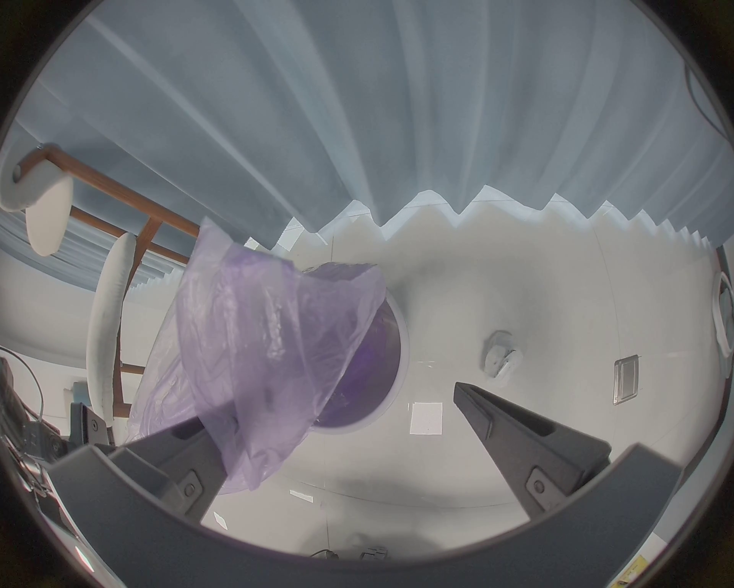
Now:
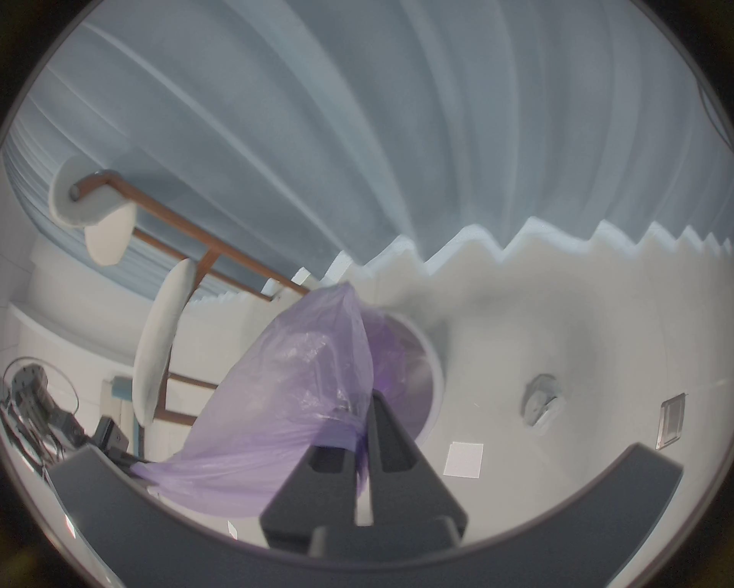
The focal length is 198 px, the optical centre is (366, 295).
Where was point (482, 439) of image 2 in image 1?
[444, 394]
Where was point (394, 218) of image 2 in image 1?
[349, 182]
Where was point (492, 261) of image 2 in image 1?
[448, 225]
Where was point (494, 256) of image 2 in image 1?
[450, 221]
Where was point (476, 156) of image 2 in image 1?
[438, 120]
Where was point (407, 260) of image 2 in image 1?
[362, 225]
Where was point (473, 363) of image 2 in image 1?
[431, 323]
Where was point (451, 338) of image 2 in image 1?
[409, 300]
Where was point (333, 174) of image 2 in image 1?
[287, 131]
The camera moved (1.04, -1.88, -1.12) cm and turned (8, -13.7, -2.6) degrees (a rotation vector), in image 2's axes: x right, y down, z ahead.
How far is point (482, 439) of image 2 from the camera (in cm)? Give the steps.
Same point in image 1: (444, 394)
Lens distortion: too large to triangulate
Depth by eye ≈ 32.0 cm
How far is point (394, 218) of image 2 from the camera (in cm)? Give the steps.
Same point in image 1: (349, 182)
Lens distortion: too large to triangulate
Depth by eye ≈ 49.0 cm
